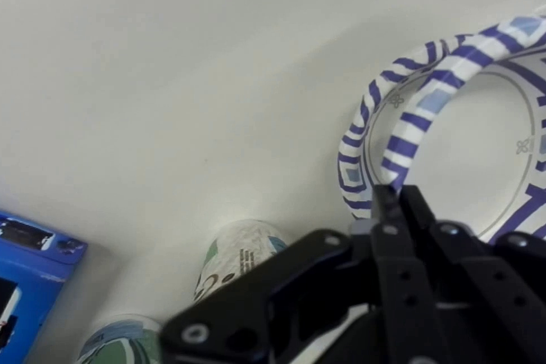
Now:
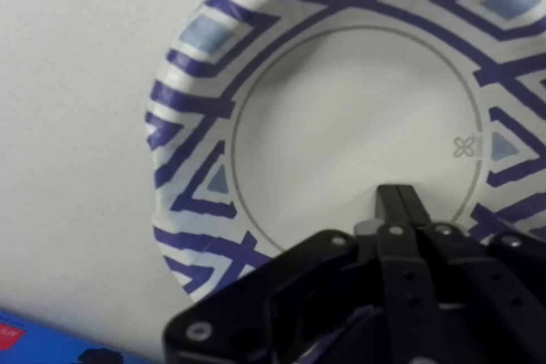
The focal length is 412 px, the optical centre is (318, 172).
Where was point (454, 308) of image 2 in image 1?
on the gripper
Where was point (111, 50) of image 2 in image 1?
out of view
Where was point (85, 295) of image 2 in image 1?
out of view
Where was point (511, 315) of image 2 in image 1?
on the gripper
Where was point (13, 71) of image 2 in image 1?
out of view
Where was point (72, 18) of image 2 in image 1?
out of view
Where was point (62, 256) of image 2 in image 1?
out of view
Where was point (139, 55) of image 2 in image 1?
out of view
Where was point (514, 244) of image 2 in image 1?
on the gripper
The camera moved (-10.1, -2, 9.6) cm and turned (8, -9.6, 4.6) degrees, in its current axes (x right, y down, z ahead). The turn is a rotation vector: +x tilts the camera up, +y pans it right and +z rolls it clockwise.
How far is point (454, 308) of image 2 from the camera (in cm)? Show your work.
Same point in image 1: it moves with the camera, so can't triangulate
Depth ≈ 9.7 cm
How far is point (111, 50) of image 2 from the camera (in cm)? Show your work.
Same point in image 1: out of view, so can't triangulate
Depth ≈ 15.0 cm
